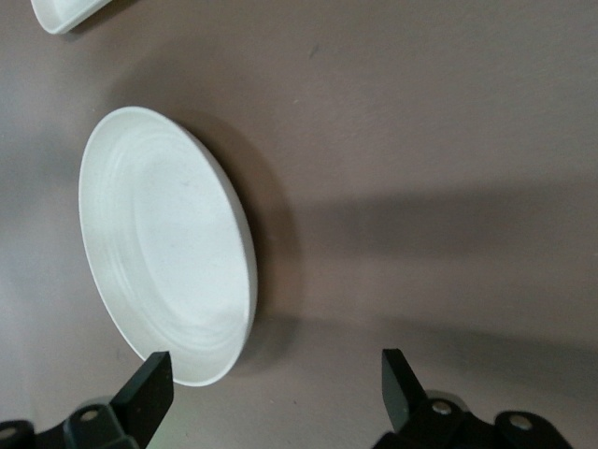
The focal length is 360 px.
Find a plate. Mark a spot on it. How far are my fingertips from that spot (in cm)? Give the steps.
Where the fingertips would meet: pixel (277, 357), depth ≈ 16.4 cm
Plate: pixel (169, 245), depth ≈ 28.0 cm
Ahead = object depth − fingertip depth = 28.0 − 16.4 = 11.6 cm
Right of the fingertips ≈ -9.1 cm
Down from the fingertips ≈ -4.5 cm
Total distance = √(ahead² + right² + down²) = √(11.6² + (-9.1)² + (-4.5)²) = 15.4 cm
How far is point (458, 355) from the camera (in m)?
0.167
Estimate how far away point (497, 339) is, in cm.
15.5
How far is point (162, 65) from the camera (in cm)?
24.7
